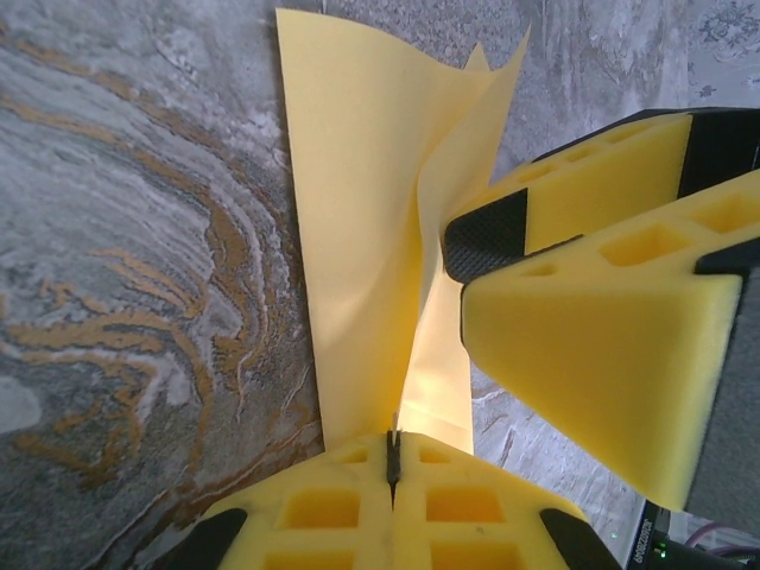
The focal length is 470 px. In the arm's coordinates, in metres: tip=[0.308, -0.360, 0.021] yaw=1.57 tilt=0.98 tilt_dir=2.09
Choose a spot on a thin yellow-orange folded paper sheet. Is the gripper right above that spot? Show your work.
Thin yellow-orange folded paper sheet: at (356, 236)
Going straight down, the gripper lands at: (392, 461)
Gap right in the picture ≈ -0.003 m
Gap up in the picture ≈ 0.045 m
Picture right, in the arm's axes = (cos(yaw), sin(yaw)) = (cos(1.57), sin(1.57)) = (0.001, 1.000)
Picture up, in the arm's axes = (-sin(yaw), cos(yaw)) = (-1.000, 0.001)
Move = gap right × picture right + gap up × picture up = -0.003 × (0.001, 1.000) + 0.045 × (-1.000, 0.001) = (-0.045, -0.003) m
New position = tip + move = (0.308, -0.360) + (-0.045, -0.003) = (0.263, -0.363) m
Length of the move = √((-0.045)² + (-0.003)²) = 0.045 m
Lined up (within 0.02 m)? 0.045 ≥ 0.02, so no
